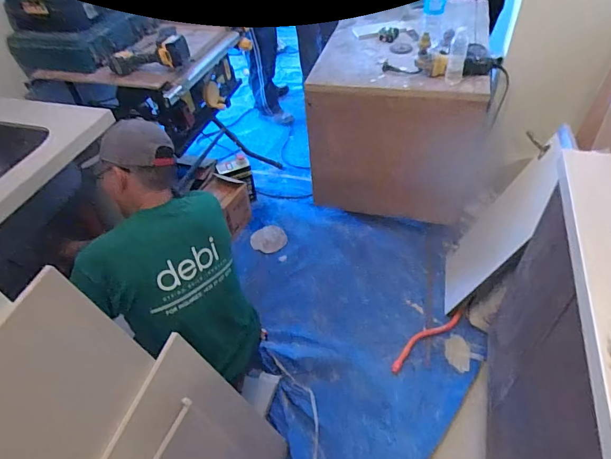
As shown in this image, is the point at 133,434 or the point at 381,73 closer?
the point at 133,434

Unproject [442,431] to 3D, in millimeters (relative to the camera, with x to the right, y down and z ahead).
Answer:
(460, 676, 1378)

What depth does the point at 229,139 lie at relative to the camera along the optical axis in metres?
2.58

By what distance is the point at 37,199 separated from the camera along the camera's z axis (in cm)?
125.1

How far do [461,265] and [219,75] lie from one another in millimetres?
1465

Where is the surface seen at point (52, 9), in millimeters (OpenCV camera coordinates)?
(-981, -854, 1593)

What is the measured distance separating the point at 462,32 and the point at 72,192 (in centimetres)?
143.3

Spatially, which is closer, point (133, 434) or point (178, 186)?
point (133, 434)

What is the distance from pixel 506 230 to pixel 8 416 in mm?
1558

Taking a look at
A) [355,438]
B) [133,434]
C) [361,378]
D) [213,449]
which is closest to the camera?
[133,434]

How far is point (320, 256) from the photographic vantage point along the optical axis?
6.597 ft

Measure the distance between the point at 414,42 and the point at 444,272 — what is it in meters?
1.01

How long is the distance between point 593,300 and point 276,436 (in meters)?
1.00

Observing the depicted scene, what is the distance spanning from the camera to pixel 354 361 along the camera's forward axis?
156.0 centimetres

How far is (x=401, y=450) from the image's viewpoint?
134.9cm

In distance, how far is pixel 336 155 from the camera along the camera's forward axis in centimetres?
193.1

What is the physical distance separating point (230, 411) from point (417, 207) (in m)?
1.33

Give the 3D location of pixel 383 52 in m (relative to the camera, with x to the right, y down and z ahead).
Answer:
(0.331, -0.746, 1.734)

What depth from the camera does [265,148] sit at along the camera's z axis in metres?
2.71

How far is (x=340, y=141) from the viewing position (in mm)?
1890

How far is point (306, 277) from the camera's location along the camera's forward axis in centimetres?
193.3

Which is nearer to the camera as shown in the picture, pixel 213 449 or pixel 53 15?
pixel 213 449

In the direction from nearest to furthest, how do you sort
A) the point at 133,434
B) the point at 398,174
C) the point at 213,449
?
the point at 133,434, the point at 213,449, the point at 398,174
